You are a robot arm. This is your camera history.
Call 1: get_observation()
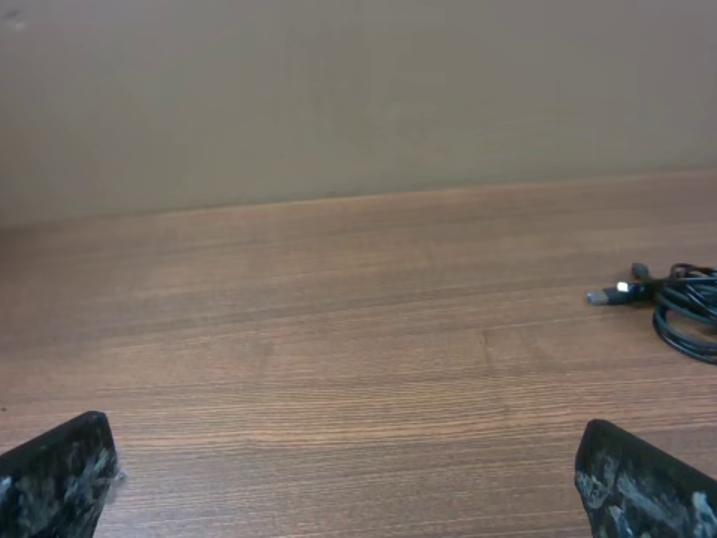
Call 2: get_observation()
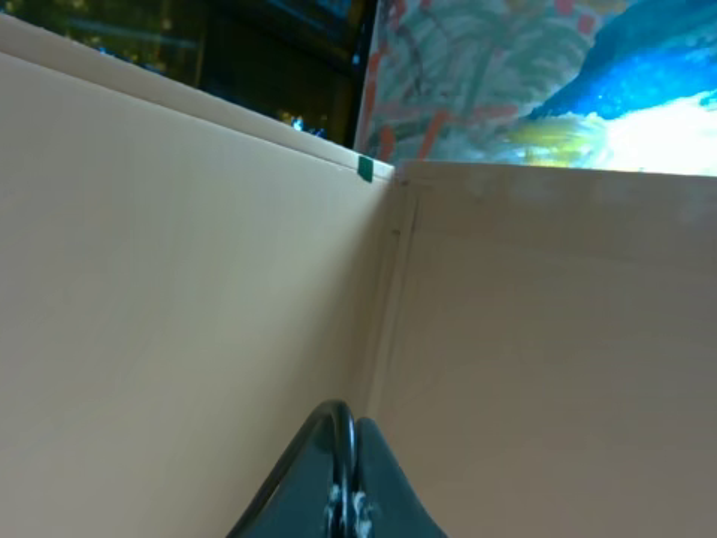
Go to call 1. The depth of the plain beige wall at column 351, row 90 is 563 millimetres.
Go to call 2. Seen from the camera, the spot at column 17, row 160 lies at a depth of 458 millimetres.
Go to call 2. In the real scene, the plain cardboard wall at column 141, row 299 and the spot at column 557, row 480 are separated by 717 millimetres, point to point.
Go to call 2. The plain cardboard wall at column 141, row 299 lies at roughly 587 millimetres from the camera.
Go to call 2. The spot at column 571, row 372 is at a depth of 812 millimetres.
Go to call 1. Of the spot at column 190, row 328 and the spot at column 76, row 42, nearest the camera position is the spot at column 190, row 328.
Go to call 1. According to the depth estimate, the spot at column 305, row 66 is 548 millimetres from the camera.
